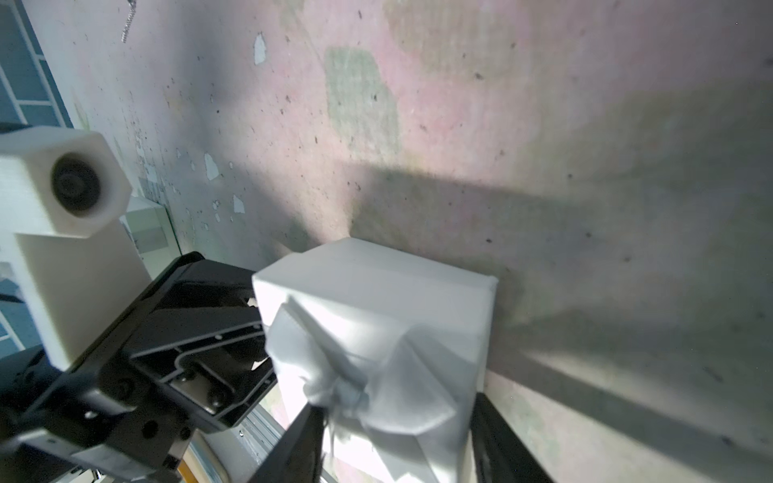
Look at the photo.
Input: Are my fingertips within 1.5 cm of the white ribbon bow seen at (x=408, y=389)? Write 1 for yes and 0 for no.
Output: 0
